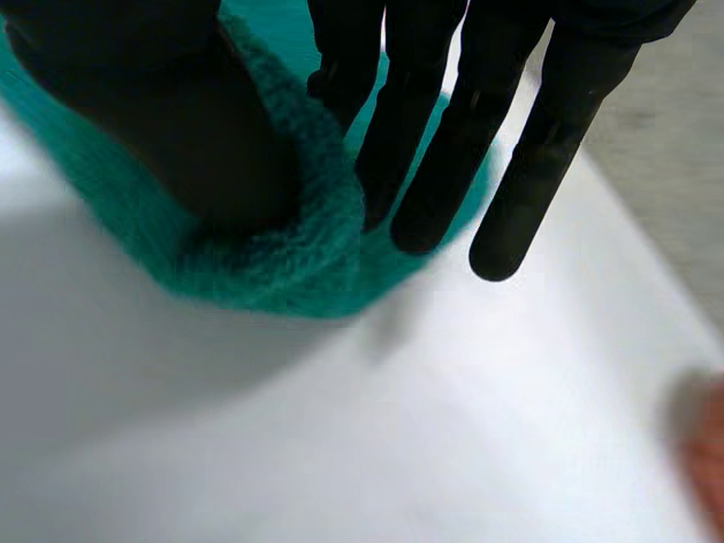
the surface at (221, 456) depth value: 11.5cm.
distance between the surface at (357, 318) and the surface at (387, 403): 3.2cm.
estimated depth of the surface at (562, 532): 18.1cm.
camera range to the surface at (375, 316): 17.3cm.
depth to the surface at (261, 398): 12.7cm.
